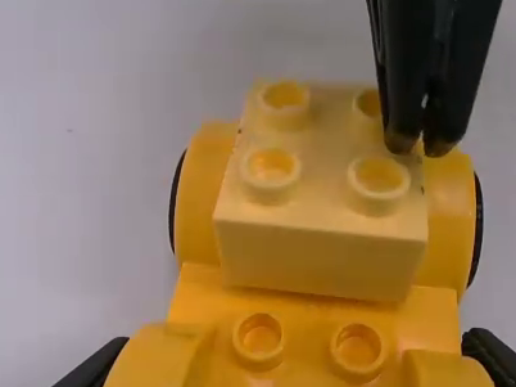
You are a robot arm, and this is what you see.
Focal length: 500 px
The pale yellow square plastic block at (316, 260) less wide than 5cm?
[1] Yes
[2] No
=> [1]
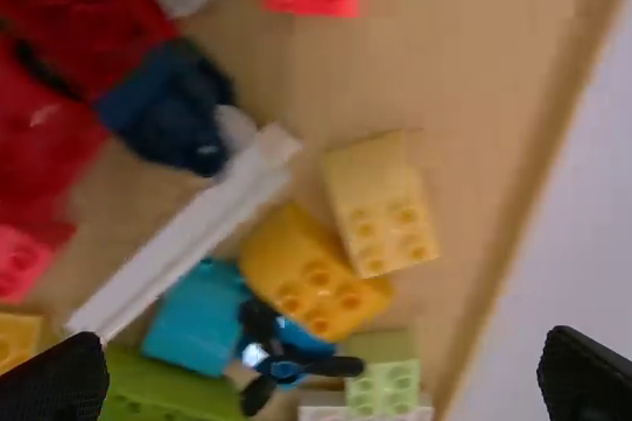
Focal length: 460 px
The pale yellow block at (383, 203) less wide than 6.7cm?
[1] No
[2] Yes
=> [2]
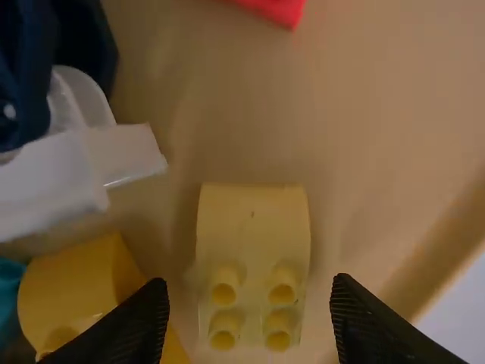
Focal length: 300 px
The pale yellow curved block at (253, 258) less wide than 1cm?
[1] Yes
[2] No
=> [2]
